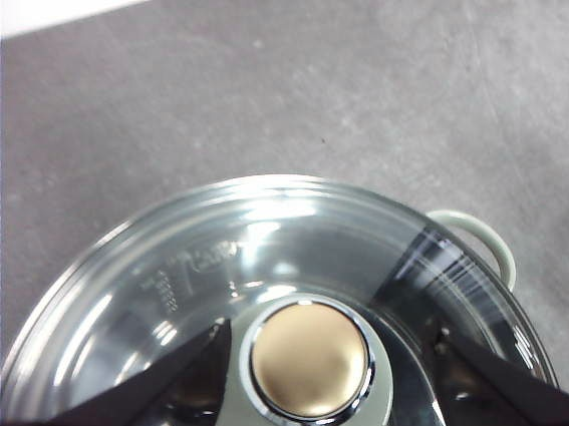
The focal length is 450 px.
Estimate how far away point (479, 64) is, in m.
0.555
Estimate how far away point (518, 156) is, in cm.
48.4
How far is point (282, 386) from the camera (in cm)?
14.6
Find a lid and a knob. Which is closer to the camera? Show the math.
Lid: pixel (181, 271), depth ≈ 24.3 cm
Knob: pixel (307, 363), depth ≈ 15.0 cm
Depths: 15.0 < 24.3
Closer: knob
